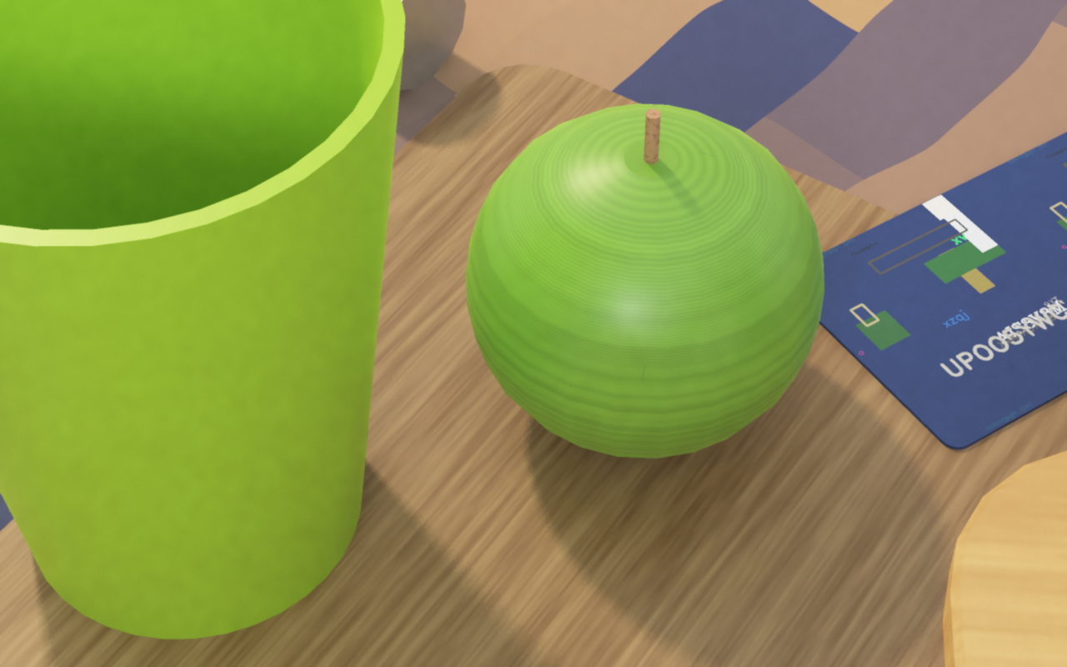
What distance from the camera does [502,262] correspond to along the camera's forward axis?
1.173 ft

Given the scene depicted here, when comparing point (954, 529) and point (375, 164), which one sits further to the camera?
point (954, 529)

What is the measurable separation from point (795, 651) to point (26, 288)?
0.15m

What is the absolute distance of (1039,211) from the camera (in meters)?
0.43

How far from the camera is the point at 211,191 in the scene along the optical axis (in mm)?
367

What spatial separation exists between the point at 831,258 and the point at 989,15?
90mm

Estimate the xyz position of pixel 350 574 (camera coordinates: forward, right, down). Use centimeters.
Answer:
(36.9, -3.2, 4.2)

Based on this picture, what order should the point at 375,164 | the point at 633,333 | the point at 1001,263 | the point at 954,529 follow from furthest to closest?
the point at 1001,263
the point at 954,529
the point at 633,333
the point at 375,164

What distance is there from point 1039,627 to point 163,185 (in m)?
0.19

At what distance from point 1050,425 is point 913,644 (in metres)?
0.06

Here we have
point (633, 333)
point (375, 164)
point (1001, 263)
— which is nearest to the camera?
point (375, 164)

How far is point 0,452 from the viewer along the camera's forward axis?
0.33 metres

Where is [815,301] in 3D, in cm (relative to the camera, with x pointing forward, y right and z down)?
(36.4, 4.9, -0.6)

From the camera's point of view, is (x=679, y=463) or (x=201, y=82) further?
(x=679, y=463)

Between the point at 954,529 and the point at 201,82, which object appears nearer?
the point at 201,82

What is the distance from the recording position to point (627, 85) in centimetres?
45.9

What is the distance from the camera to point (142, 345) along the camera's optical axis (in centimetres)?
29.1

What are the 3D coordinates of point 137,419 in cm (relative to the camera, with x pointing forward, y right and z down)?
(30.5, -5.7, 1.3)

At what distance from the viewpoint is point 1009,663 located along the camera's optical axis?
8.92 inches

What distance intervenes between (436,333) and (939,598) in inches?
4.30

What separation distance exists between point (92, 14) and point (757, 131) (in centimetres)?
16.0

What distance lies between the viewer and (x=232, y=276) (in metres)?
0.29

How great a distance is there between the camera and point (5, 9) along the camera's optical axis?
33.5cm
